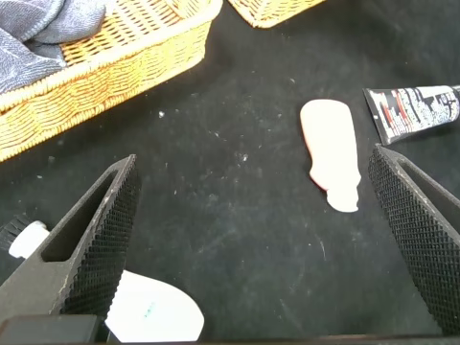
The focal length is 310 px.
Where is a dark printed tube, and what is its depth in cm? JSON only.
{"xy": [409, 110], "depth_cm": 36.4}
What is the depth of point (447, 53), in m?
0.461
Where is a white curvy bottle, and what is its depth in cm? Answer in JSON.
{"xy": [328, 129], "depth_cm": 31.0}
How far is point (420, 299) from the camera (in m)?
0.295
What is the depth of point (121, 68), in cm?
24.7
